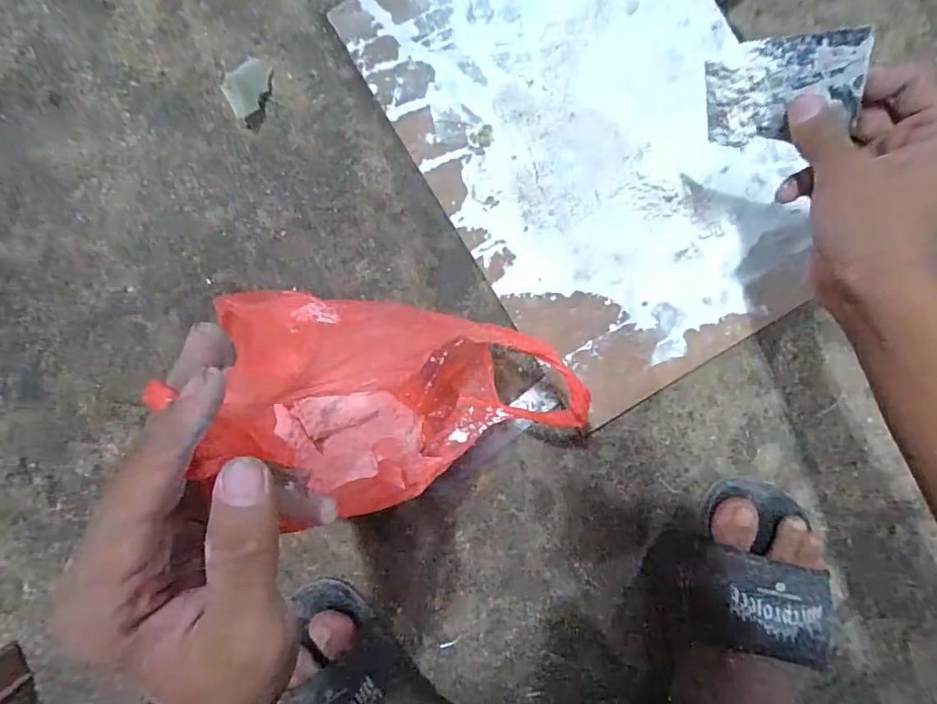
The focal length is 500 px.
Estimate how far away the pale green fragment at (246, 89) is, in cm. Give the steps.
Edges: (251, 57), (251, 130)
Actual size ≈ 6.2 cm
Apparent size = 130 - 57 = 73 px
Depth = focal length · actual size / apparent size = 500 · 6.2 / 73 = 42.5 cm
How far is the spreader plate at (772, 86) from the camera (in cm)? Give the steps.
Edges: (706, 96), (867, 76)
Actual size ≈ 9.6 cm
Apparent size = √((867 - 706)² + (96 - 76)²) = 162 px
Depth = focal length · actual size / apparent size = 500 · 9.6 / 162 = 29.6 cm
